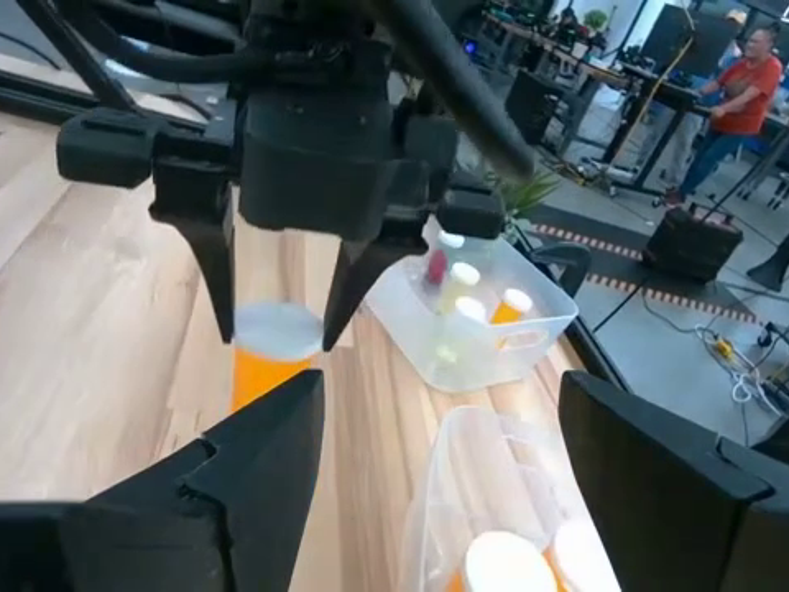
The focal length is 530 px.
1. Work out where to send the fingers, relative to themselves, to reach the white cap seen at (507, 566).
0.039m to the right, 0.148m down, 0.092m forward.
